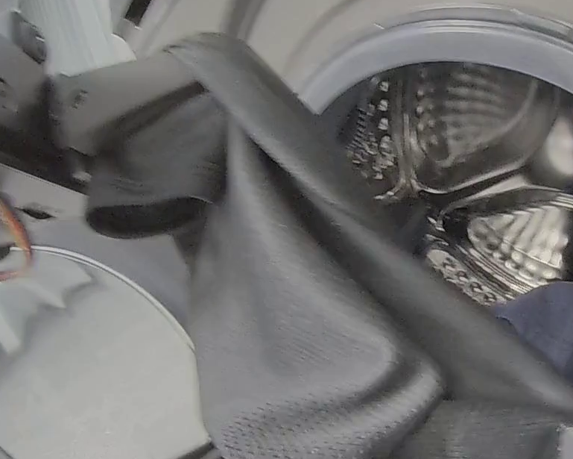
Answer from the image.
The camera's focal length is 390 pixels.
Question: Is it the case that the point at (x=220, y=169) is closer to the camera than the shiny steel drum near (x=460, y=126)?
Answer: Yes

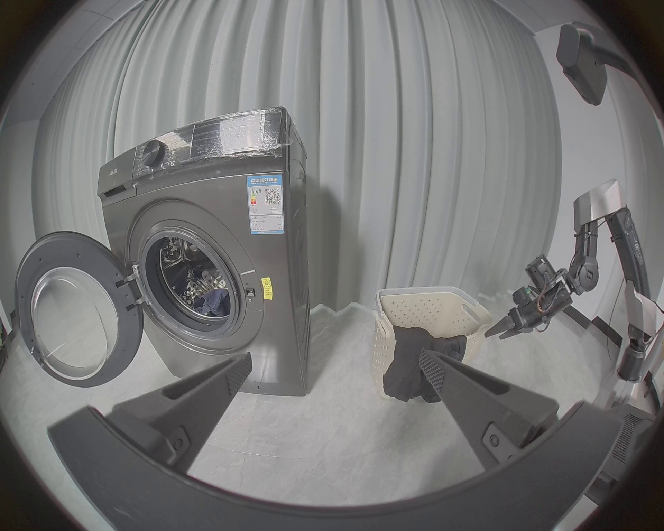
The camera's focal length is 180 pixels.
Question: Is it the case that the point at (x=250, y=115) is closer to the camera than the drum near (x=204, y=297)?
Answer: Yes

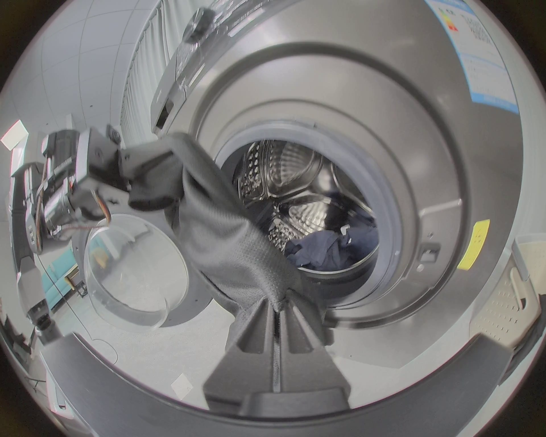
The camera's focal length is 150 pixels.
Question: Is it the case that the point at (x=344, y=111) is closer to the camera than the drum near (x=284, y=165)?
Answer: Yes

